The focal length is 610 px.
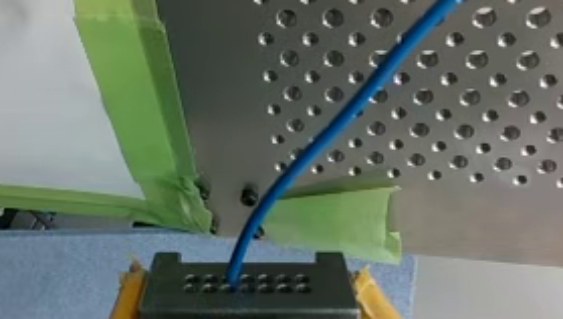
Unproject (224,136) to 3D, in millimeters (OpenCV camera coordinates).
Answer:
(-31, -13, 332)

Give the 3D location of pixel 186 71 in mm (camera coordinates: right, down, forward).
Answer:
(-48, -44, 306)

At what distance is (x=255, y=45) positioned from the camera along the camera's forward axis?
0.946 ft

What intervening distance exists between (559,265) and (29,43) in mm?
318

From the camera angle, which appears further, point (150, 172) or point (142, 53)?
point (150, 172)

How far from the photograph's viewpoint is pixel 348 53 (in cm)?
28.3

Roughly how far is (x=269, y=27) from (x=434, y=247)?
172 millimetres

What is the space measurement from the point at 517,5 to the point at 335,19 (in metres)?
0.07

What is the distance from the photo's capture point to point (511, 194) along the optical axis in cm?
32.8

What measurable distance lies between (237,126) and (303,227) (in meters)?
0.07

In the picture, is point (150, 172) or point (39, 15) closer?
point (39, 15)

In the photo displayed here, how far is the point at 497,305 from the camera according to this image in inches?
23.13

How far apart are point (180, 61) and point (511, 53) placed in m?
0.15

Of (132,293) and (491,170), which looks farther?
(491,170)

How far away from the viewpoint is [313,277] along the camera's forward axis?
0.391ft

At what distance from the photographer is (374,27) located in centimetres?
27.2

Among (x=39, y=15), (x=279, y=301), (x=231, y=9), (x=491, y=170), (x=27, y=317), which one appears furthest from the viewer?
(x=27, y=317)

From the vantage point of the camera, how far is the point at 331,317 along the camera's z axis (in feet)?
0.36

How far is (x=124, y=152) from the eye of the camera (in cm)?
35.7

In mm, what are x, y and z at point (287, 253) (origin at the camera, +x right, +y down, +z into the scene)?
(4, 62, 402)

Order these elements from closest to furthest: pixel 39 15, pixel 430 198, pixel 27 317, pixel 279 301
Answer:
pixel 279 301 → pixel 39 15 → pixel 430 198 → pixel 27 317

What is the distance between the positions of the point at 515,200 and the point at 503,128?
0.05 meters

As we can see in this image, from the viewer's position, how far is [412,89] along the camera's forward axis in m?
0.29
